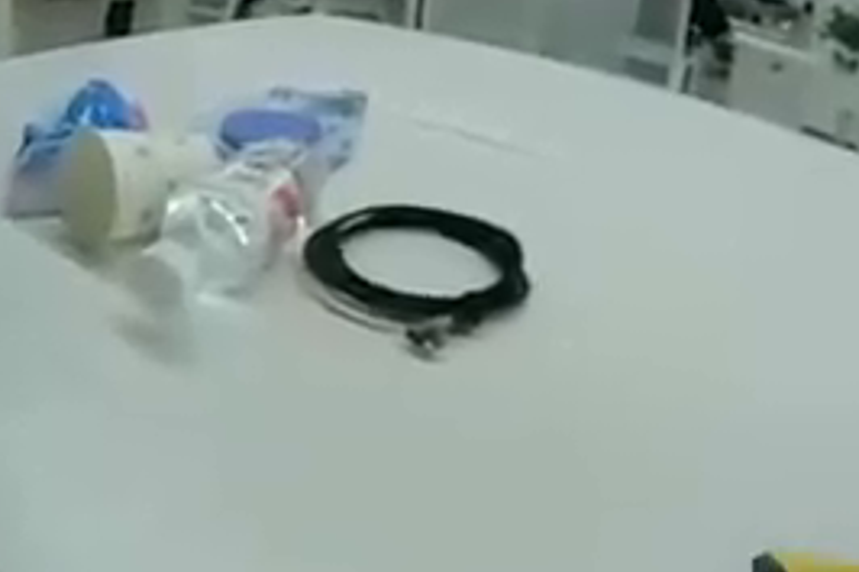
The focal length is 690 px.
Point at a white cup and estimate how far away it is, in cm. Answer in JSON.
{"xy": [117, 176], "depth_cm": 36.0}
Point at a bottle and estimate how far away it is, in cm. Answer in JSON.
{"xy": [230, 224], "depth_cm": 34.5}
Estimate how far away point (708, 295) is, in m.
0.41
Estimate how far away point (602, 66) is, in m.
1.32
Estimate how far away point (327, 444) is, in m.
0.27
